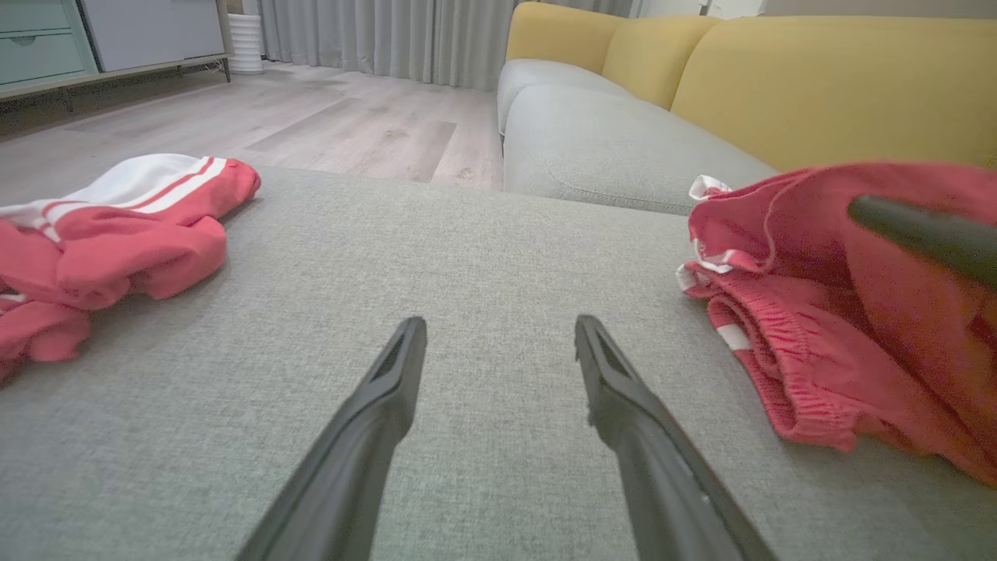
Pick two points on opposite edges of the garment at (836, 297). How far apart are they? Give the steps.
True size ≈ 12.5 cm
Opposite edges: (836, 165), (836, 449)
Size in the image = 449 - 165 = 284 px
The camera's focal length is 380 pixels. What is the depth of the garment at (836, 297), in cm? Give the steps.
Distance = focal length * true size / size in the image = 380 * 12.5 / 284 = 16.7 cm
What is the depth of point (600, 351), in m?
0.092
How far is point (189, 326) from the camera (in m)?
0.184
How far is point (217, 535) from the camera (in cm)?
12.0
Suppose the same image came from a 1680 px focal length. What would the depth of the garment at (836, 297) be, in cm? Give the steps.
Distance = focal length * true size / size in the image = 1680 * 12.5 / 284 = 73.9 cm
